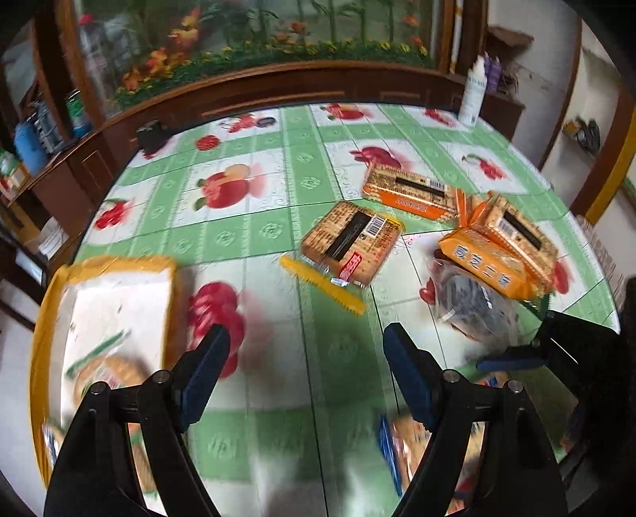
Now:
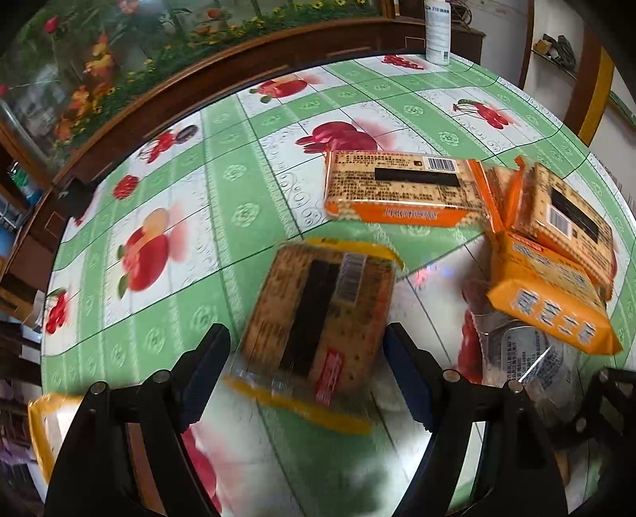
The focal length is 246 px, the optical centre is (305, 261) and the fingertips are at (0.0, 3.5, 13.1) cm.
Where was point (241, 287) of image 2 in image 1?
[302, 218]
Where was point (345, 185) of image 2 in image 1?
[377, 179]
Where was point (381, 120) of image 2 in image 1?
[408, 154]
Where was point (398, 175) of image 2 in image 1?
[409, 184]
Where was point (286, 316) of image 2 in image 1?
[335, 232]
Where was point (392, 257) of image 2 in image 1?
[399, 223]
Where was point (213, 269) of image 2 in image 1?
[283, 205]
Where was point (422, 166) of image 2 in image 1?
[424, 182]
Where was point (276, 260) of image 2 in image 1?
[337, 205]
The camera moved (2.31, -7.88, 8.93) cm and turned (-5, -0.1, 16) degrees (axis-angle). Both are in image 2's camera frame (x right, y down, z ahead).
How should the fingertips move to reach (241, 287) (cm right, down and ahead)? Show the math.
In image 1: (302, 218)
Lens distortion: small
Corrected for the turn = (302, 218) rotated by (5, 0.1, -16) degrees = (287, 198)
Shift in y = 198 - 287 = -89 px
Pixels from centre = 198 - 261 = -63 px
Depth = (focal length × move down - pixels from centre × move ahead) / shift = (246 × (-7.88) - (-63) × 8.93) / (-89) = (-1938.48 - (-562.59)) / (-89) = -1375.89 / (-89) = 15.5 cm
Right of the camera = (x - centre x) × depth / focal length = (241 - 305) × 15.5 / 246 = -4.0 cm
Down from the camera = (y - centre y) × depth / focal length = (287 - 261) × 15.5 / 246 = 1.6 cm
Offset = (right, down, depth) - fingertips = (-4.0, 1.6, 15.5) - (0.0, 3.5, 13.1) = (-4.0, -1.9, 2.4) cm
Is that point where the fingertips would close? no
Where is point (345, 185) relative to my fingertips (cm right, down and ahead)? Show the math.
In image 1: (377, 179)
Lens distortion: too large to triangulate
Depth ≈ 14.8 cm
Right of the camera ≈ 2.5 cm
Down from the camera ≈ -4.8 cm
Offset = (right, down, depth) - fingertips = (2.5, -4.8, 14.8) - (0.0, 3.5, 13.1) = (2.5, -8.3, 1.7) cm
Is that point where the fingertips would close? no
